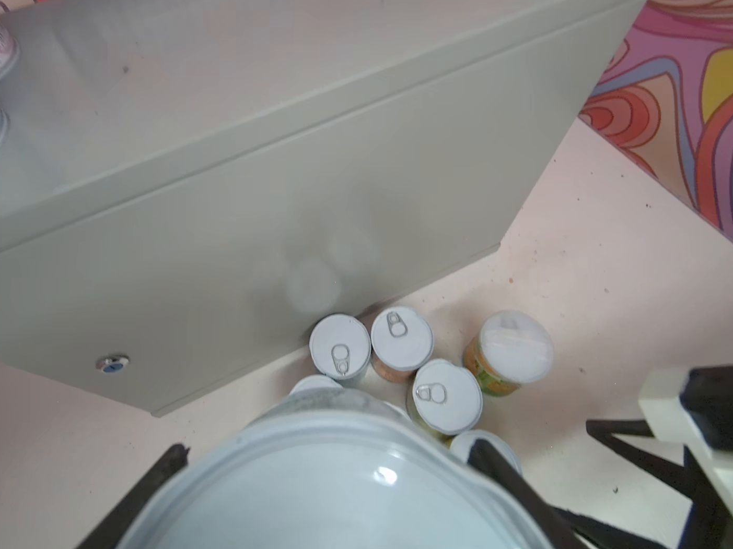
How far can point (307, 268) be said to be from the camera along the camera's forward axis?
0.34 meters

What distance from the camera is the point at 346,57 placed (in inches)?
8.12

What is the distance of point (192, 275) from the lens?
0.26 m

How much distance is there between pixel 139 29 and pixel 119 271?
6.17 inches

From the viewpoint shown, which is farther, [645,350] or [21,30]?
[645,350]

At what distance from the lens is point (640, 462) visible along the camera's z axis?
12.09 inches

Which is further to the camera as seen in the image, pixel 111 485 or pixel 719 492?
pixel 111 485

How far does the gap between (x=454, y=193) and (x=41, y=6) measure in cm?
37.9

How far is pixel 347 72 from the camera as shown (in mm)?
199

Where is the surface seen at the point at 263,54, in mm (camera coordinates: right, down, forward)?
(-64, -127, 208)

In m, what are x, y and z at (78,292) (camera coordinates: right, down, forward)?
(-0.194, 0.011, 0.213)

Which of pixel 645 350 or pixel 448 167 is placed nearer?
pixel 448 167

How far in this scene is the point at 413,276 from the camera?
48.6 centimetres

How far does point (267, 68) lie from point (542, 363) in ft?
1.23

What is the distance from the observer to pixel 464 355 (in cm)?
47.9

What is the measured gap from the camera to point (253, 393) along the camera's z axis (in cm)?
45.5

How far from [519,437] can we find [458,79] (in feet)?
1.27
